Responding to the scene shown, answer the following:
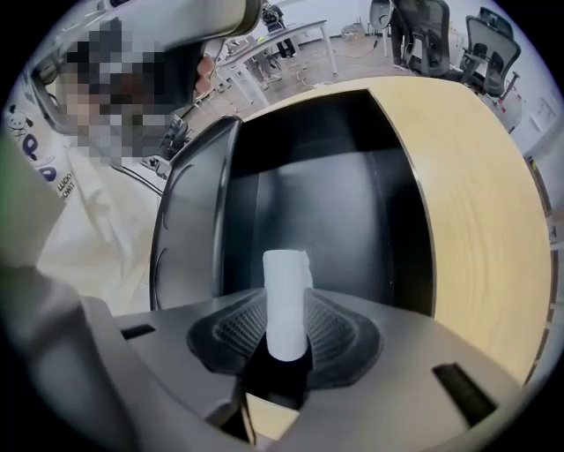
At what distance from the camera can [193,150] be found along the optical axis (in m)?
0.135
